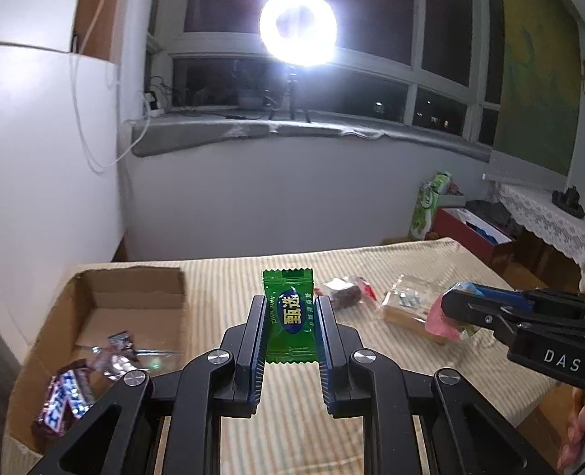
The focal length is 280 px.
| the open cardboard box at [133, 293] depth estimate | 32.0 cm |
| foreground pick, point [90, 126] vs the green wrapped candy at [290, 316] | The green wrapped candy at [290, 316] |
| distance camera to point [369, 393] | 6.7 cm |
